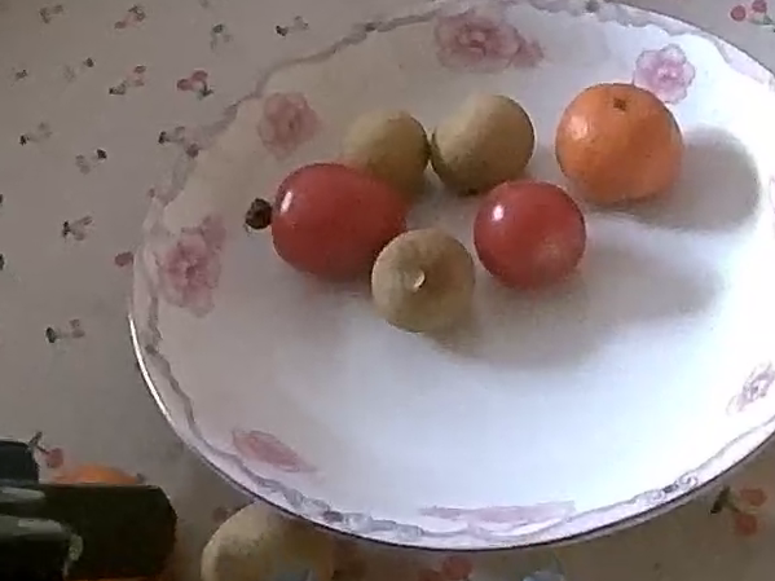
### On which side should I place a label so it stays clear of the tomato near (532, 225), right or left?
Left.

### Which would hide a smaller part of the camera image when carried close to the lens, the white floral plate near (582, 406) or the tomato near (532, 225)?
The tomato.

